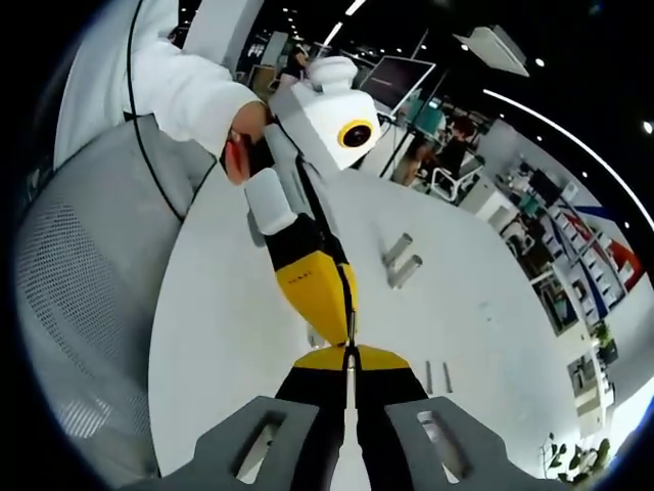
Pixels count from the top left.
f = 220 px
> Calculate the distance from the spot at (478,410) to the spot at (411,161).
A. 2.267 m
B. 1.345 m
A
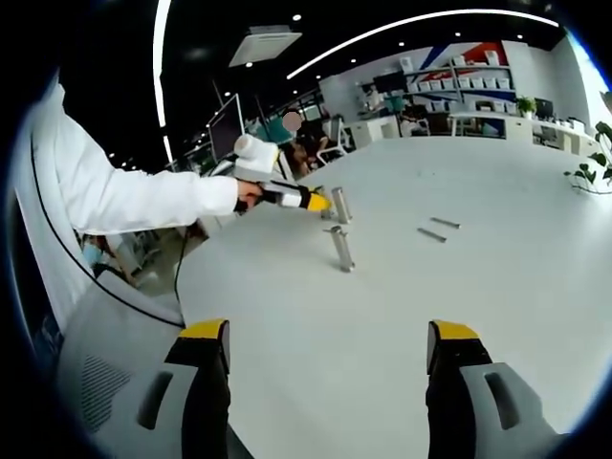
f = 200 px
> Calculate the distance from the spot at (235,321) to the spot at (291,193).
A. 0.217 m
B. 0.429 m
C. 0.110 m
A
